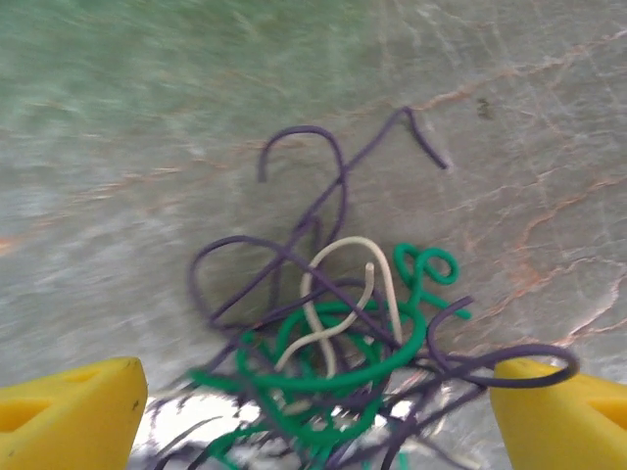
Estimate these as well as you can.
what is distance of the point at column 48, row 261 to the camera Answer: 13.6 cm
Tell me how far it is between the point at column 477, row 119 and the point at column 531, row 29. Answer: 3.8 cm
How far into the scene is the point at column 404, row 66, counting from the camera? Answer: 13.6 cm
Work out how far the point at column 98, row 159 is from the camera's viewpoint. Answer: 13.6 cm
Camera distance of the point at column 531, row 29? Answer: 13.6 cm
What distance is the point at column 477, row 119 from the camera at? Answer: 13.6 cm
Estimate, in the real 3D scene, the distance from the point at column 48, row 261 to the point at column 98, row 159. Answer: 4.1 cm
